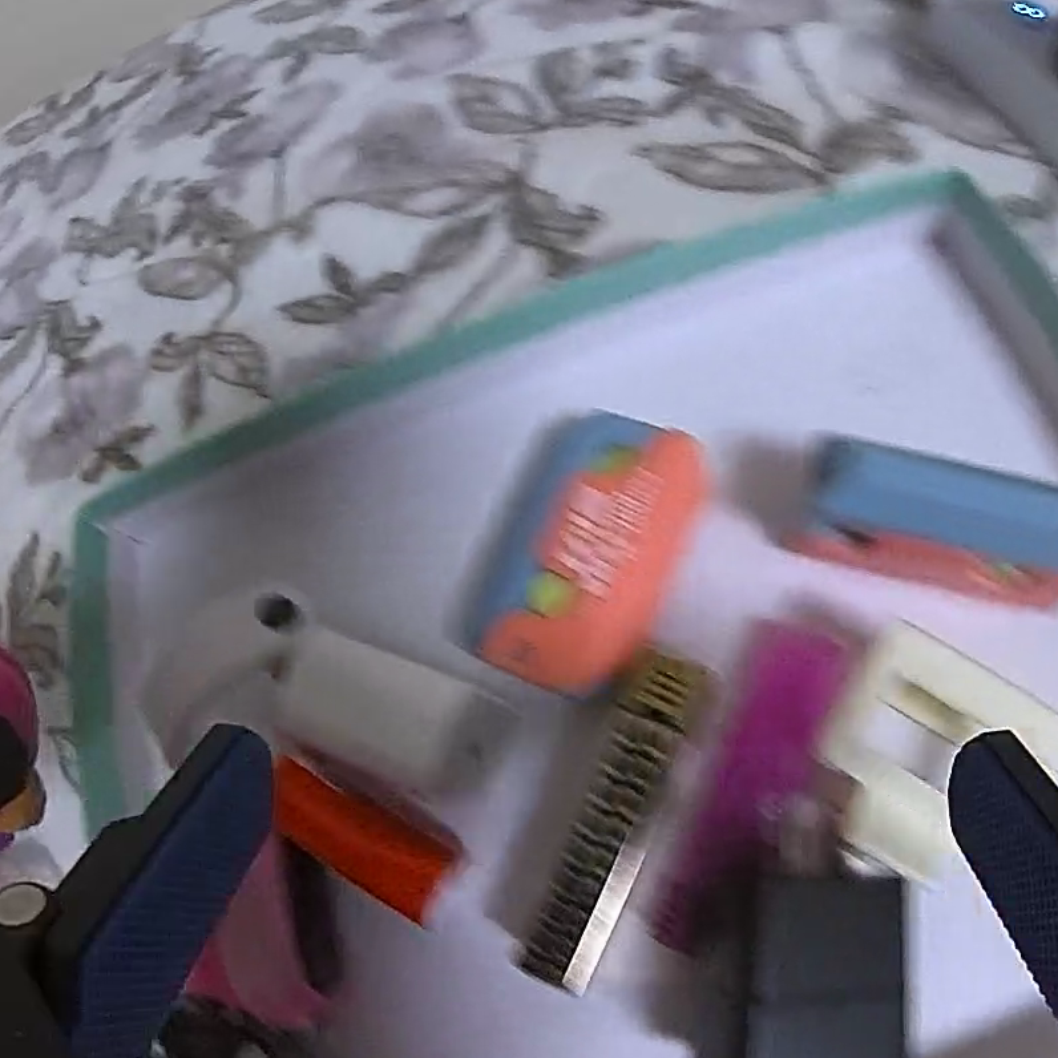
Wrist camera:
Question: If the arm reached for the image centre instead of the dark block at x=810, y=997, which way would it be off from the dark block at x=810, y=997, right or left?
Answer: Left.

Question: From the camera's view, to catch the dark block at x=810, y=997 before it topples sideways into the comb, put the support on its right or left side?
Answer: Left.

